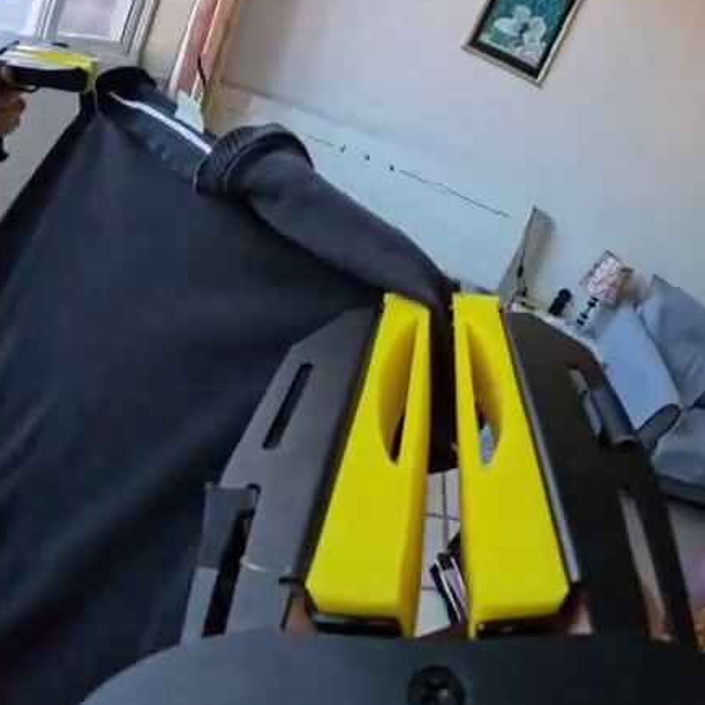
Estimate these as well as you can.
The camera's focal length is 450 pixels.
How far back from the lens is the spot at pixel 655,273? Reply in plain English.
The spot at pixel 655,273 sits about 2.12 m away.

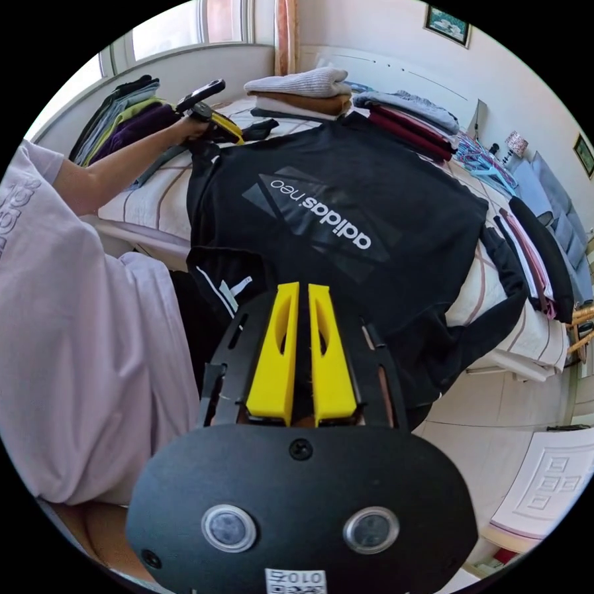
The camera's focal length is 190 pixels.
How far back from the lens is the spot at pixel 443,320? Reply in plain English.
The spot at pixel 443,320 sits about 0.25 m away.

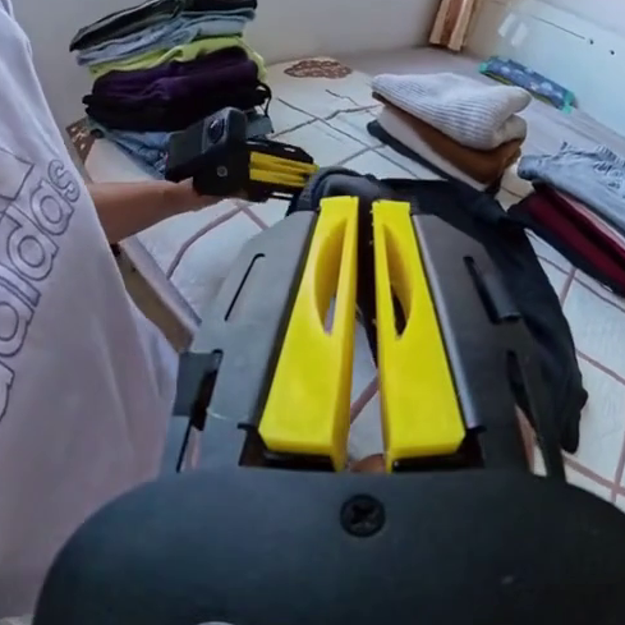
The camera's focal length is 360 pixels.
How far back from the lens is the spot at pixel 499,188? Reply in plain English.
The spot at pixel 499,188 sits about 0.71 m away.

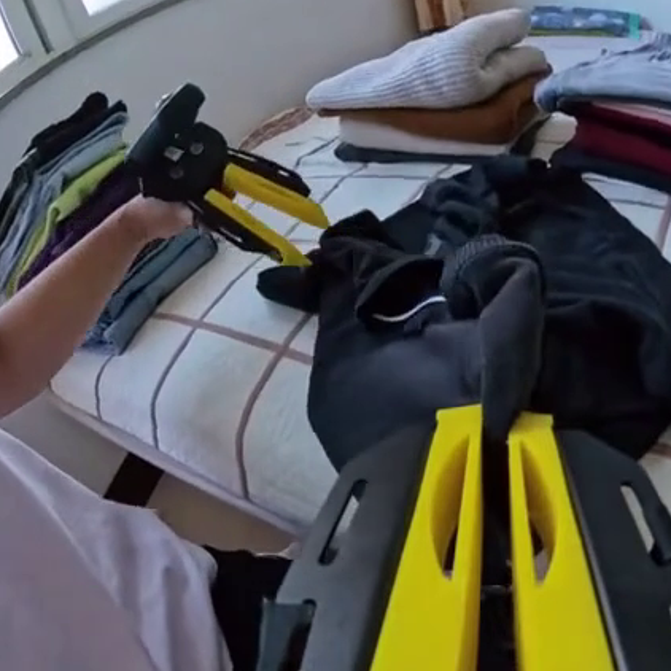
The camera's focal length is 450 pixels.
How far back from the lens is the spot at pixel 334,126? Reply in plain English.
The spot at pixel 334,126 sits about 1.04 m away.

